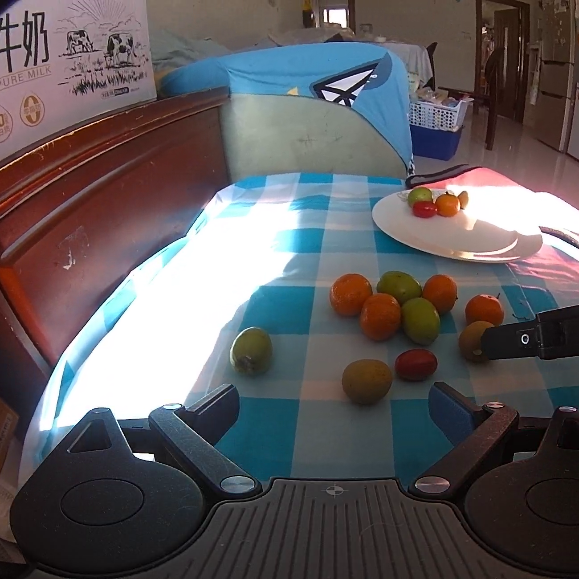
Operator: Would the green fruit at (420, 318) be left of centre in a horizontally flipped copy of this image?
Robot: yes
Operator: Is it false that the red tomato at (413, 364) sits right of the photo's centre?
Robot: no
